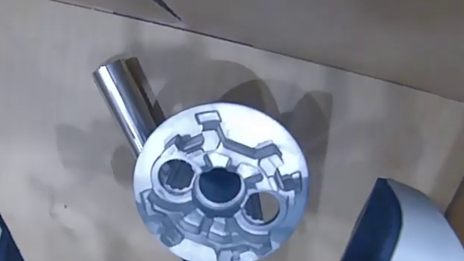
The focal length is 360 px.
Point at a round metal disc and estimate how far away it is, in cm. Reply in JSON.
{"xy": [220, 181], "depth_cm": 12.9}
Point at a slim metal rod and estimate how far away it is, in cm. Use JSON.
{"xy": [127, 102], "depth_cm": 16.2}
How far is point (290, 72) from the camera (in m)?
0.161
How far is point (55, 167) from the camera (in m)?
0.190
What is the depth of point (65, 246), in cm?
20.8
